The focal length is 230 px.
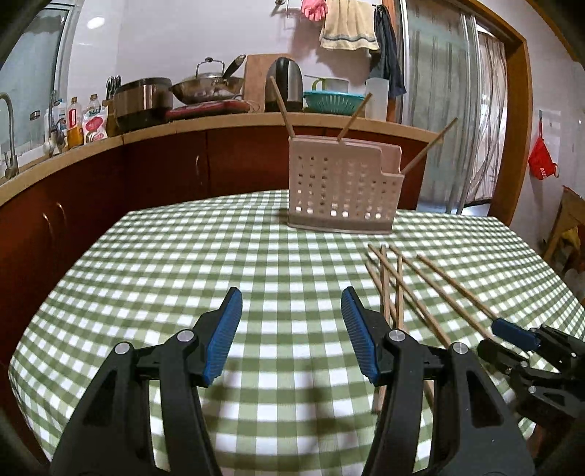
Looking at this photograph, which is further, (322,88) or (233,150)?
(322,88)

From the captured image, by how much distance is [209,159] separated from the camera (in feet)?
2.165

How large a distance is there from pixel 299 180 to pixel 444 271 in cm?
26.0

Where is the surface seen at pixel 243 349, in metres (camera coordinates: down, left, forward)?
(0.100, 0.043, 0.178)

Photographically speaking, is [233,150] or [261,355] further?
[233,150]

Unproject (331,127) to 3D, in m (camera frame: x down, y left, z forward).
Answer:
(-0.321, -0.117, 0.605)

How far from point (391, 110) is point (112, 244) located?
4.300 feet

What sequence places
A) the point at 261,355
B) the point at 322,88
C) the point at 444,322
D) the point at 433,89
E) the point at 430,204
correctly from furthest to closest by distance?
the point at 430,204 → the point at 433,89 → the point at 322,88 → the point at 444,322 → the point at 261,355

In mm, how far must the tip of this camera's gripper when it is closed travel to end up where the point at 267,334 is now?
89

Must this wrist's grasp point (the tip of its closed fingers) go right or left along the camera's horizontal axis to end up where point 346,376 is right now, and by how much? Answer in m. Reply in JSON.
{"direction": "right", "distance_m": 0.045}

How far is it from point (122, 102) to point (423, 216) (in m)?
1.113

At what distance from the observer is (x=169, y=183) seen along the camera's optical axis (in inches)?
27.43

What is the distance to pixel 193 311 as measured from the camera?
0.696 ft

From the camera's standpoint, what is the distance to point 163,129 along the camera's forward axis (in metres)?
0.590

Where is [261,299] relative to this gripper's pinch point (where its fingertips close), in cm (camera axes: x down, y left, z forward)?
(3.3, 3.3, 10.5)

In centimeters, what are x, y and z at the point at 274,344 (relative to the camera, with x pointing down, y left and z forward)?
(9.7, 1.6, 18.6)

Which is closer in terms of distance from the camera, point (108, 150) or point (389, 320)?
point (389, 320)

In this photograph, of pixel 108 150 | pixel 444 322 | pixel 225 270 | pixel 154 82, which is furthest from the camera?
pixel 154 82

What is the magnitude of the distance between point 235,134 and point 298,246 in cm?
47.3

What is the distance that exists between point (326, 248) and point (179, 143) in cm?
60.8

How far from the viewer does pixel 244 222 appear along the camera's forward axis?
390mm

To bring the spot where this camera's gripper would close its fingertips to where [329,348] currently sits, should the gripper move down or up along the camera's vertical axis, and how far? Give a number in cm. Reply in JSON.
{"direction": "down", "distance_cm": 6.6}

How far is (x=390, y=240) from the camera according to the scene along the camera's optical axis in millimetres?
349

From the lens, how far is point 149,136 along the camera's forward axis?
0.596m

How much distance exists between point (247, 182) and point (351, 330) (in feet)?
2.188

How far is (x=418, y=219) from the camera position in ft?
1.384

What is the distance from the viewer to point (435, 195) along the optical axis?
150.7 cm
